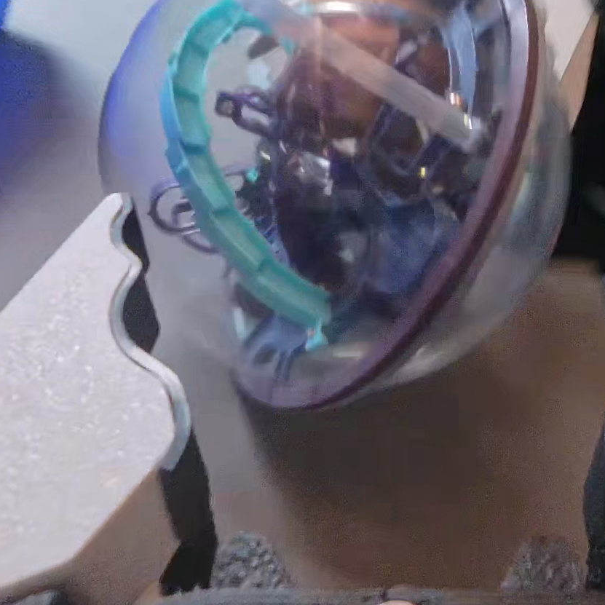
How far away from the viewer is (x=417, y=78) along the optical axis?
5.67 inches

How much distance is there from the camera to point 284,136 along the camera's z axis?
0.149 metres

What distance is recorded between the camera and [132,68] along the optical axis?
0.169 metres

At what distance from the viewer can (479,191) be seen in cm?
12.8

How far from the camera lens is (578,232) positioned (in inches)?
16.31

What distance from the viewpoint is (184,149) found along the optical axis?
0.494ft
